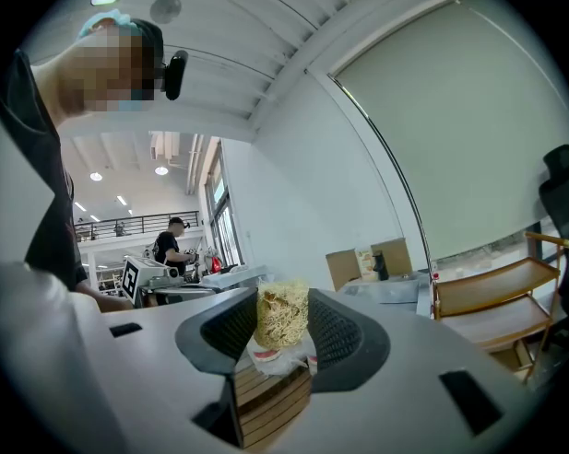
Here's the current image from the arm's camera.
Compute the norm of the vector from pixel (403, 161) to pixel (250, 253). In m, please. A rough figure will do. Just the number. 2.2
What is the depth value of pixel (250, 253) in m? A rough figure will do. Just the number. 2.2
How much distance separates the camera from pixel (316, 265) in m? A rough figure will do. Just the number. 1.2
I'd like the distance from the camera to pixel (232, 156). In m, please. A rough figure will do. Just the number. 2.4
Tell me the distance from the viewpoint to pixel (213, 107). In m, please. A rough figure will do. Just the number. 1.3
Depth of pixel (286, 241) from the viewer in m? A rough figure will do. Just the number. 1.5
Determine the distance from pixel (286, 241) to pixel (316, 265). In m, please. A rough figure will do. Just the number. 0.4
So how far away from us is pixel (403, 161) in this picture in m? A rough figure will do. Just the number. 0.7
